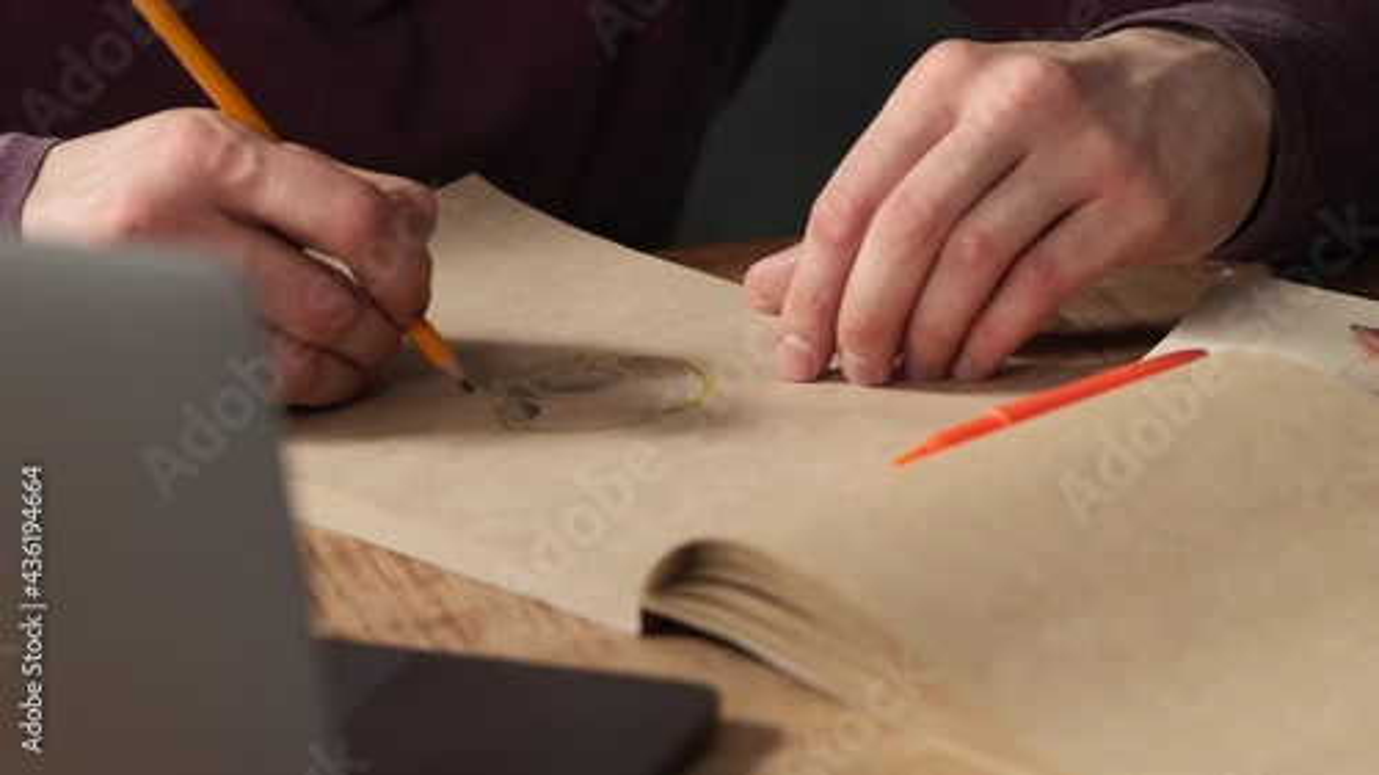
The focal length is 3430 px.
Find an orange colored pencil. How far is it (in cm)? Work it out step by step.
Position in the image: (1043, 404)
Endpoints: (892, 461), (1203, 351)
Size in pixels = √((1203 − 892)² + (461 − 351)²) = 330 px
Real size ≈ 10.0 cm
Depth = focal length × real size ÷ size in pixels = 3430 × 10.0 ÷ 330 = 103.9 cm
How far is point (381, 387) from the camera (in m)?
1.12
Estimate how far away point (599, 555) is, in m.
0.98
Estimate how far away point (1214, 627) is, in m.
0.92
